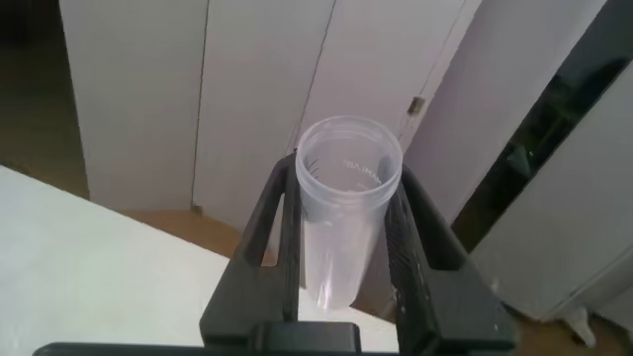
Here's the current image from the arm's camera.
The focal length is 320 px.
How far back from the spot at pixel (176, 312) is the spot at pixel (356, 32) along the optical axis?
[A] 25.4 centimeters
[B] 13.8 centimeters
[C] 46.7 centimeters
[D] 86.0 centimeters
C

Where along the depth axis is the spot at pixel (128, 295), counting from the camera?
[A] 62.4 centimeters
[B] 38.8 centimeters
B

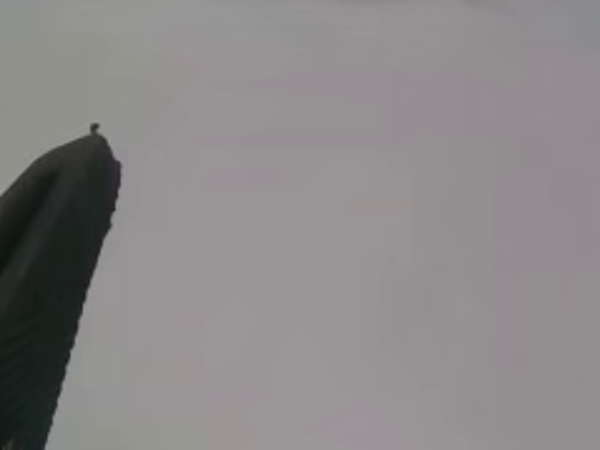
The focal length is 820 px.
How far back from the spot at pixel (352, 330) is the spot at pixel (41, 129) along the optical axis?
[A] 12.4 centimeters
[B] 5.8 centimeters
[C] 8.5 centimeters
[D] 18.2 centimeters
C

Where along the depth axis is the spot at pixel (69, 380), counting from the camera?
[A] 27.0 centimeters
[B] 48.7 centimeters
A

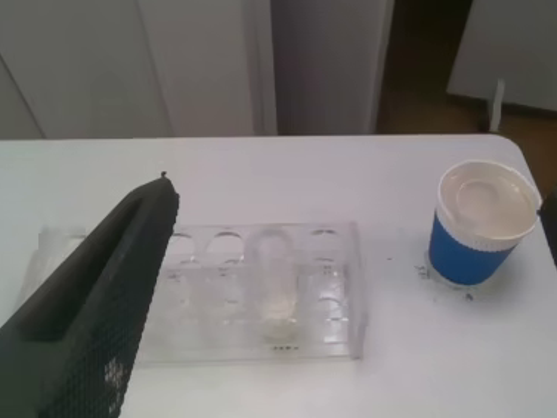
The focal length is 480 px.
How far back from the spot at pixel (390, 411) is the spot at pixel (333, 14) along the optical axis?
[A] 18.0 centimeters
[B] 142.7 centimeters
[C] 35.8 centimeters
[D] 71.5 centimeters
D

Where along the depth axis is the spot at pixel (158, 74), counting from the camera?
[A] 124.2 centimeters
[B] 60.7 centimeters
A

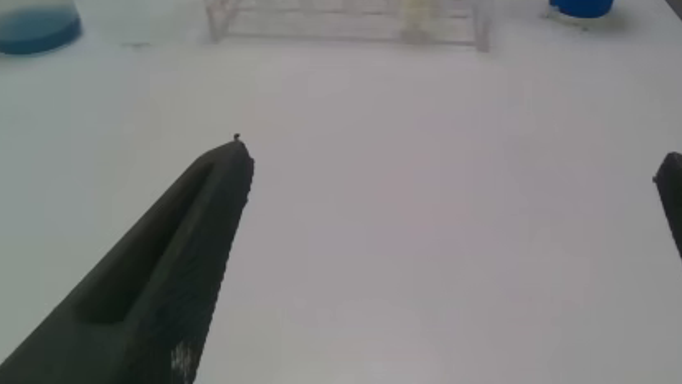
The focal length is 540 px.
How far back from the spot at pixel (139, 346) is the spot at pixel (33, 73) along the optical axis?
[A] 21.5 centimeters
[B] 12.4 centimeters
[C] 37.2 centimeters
C

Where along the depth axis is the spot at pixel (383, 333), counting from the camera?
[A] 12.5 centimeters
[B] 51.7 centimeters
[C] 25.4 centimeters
C

